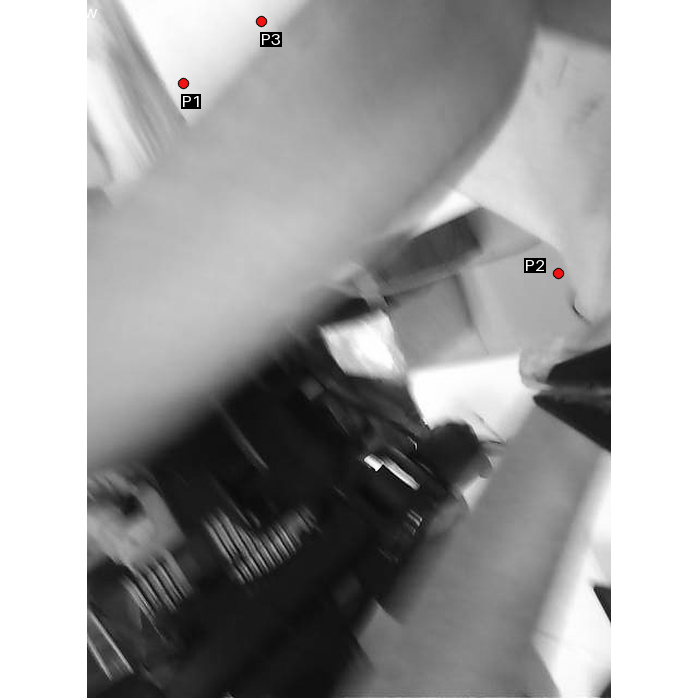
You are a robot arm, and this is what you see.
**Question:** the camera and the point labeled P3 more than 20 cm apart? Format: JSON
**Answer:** {"estimate": true}

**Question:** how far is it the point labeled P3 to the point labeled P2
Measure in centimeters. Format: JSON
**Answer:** {"estimate_cm": 95.9}

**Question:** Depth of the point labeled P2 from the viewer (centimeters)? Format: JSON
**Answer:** {"estimate_cm": 117.3}

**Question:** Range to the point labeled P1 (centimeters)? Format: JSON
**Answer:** {"estimate_cm": 48.6}

